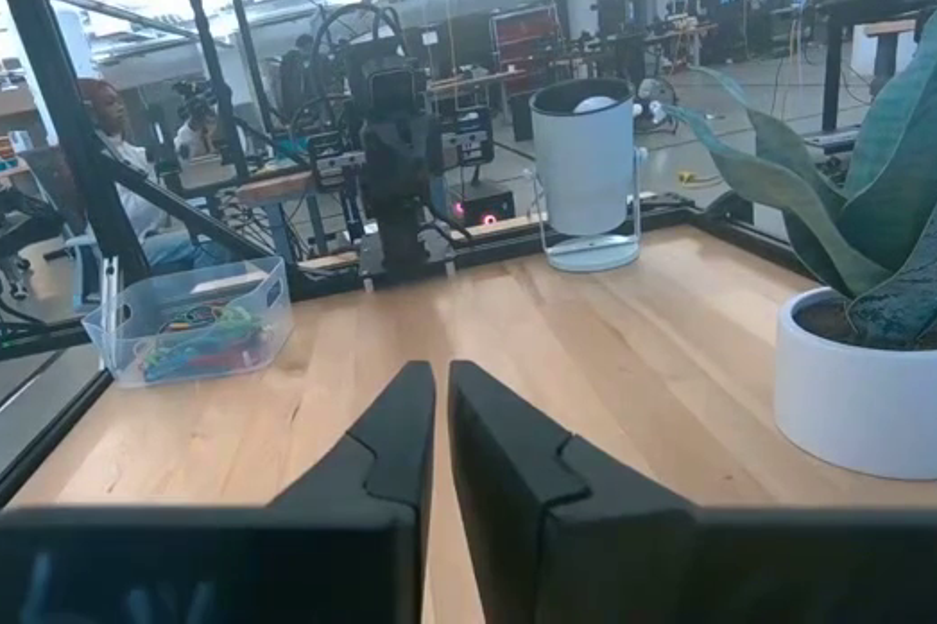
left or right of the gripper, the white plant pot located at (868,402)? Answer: right
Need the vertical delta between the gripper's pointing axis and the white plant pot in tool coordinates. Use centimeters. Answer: down by 10.0 cm
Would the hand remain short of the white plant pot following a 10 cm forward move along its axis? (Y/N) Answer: Y
